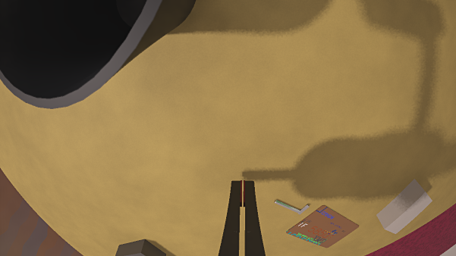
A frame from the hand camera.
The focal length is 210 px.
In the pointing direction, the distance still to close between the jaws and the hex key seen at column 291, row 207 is 1.0 centimetres.
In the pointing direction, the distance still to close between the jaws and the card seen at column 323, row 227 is 1.3 centimetres.
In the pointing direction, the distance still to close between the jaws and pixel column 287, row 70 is 1.2 centimetres.
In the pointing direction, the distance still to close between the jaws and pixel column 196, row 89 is 0.9 centimetres.
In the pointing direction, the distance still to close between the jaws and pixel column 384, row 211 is 1.4 centimetres.
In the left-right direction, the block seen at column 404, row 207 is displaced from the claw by 18.5 centimetres right.
